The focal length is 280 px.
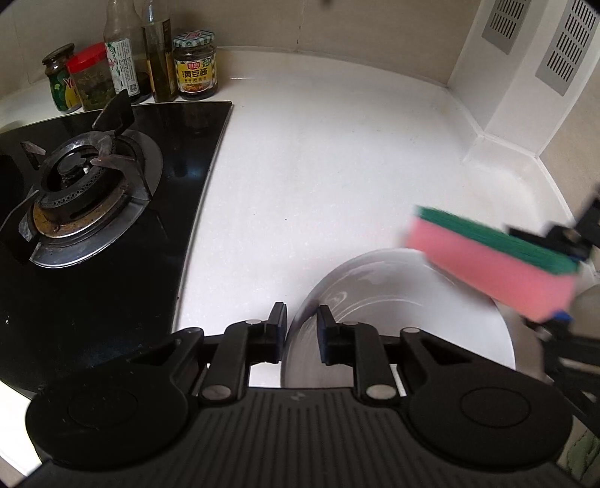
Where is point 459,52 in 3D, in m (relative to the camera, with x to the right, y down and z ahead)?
(0.274, -0.331, 0.338)

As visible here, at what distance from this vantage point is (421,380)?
66mm

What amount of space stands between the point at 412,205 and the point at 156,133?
327mm

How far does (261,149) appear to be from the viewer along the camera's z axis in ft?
1.030

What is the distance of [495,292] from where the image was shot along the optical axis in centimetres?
13.5

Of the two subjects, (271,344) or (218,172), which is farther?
(218,172)

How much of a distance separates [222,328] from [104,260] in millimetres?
129

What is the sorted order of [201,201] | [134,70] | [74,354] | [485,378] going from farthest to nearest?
[134,70]
[201,201]
[74,354]
[485,378]

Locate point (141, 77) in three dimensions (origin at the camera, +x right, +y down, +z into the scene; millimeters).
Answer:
(-242, -256, 321)

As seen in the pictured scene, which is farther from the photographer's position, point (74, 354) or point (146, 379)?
point (74, 354)

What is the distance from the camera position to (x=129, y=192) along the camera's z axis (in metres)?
0.232

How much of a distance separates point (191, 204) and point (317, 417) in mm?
243

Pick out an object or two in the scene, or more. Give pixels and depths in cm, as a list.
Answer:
- white bowl [405, 318]: 18.6 cm
- gas stove [86, 187]: 20.4 cm

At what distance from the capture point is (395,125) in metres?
0.384

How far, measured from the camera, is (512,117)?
0.296 meters

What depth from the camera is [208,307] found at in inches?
8.30

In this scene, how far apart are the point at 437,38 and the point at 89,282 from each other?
57.1cm

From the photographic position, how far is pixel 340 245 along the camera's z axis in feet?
0.849
